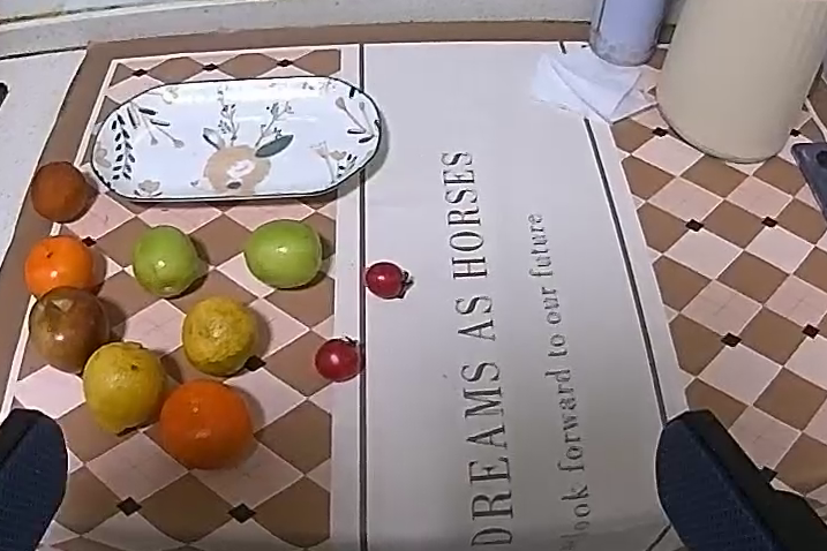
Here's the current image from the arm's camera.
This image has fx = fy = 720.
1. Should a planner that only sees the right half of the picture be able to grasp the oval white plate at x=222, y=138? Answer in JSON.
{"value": "no"}
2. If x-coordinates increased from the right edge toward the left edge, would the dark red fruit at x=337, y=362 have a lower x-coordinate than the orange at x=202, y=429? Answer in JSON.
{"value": "yes"}
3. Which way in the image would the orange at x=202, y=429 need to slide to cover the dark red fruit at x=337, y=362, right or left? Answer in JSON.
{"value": "right"}
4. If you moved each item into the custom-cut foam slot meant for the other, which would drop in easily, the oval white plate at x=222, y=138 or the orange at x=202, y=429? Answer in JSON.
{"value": "the orange"}
